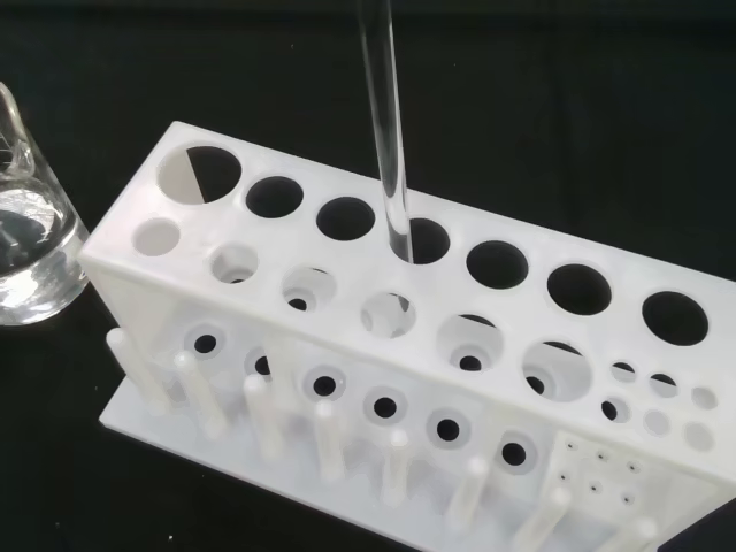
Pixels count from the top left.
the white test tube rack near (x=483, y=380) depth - 8.6 inches
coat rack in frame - no
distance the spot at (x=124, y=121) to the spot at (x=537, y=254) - 10.4 inches
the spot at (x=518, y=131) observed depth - 15.6 inches
